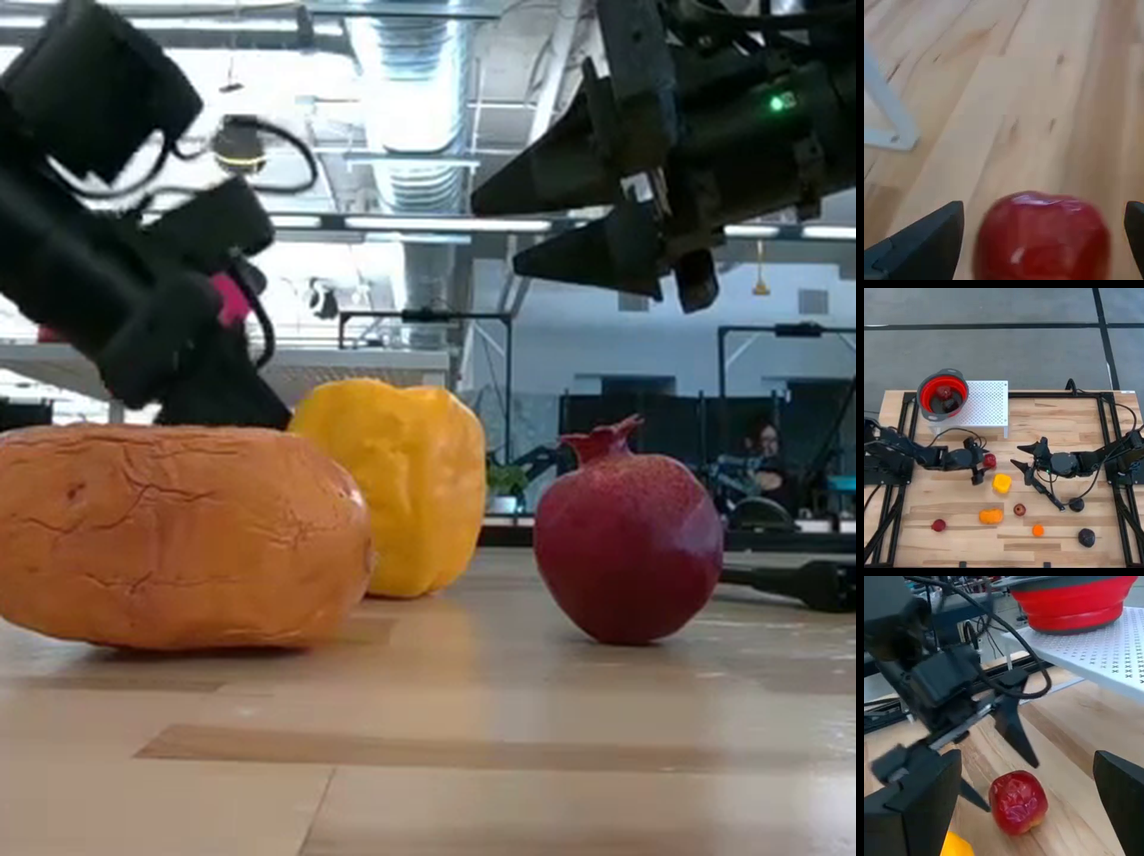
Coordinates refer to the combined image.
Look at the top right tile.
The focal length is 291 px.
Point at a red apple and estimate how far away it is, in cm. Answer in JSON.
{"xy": [1042, 255], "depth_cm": 10.5}
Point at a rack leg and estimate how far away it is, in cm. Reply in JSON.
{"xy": [869, 80], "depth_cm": 16.7}
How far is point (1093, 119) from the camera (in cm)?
21.3
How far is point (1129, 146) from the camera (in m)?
0.195
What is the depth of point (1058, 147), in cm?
20.2
